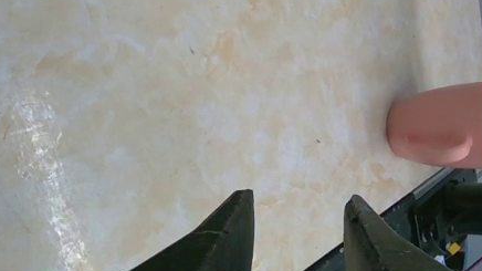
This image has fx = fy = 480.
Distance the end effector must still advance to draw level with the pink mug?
0.208 m.
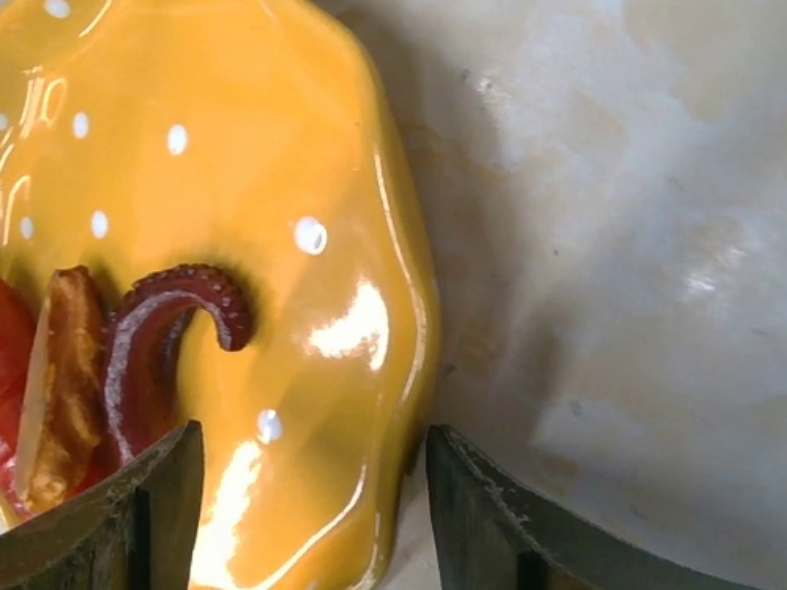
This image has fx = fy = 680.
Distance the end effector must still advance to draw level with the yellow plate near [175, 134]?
0.079 m.
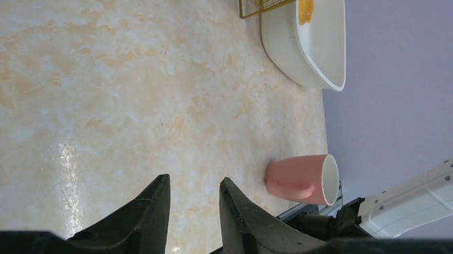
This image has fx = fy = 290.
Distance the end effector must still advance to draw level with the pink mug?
0.170 m.
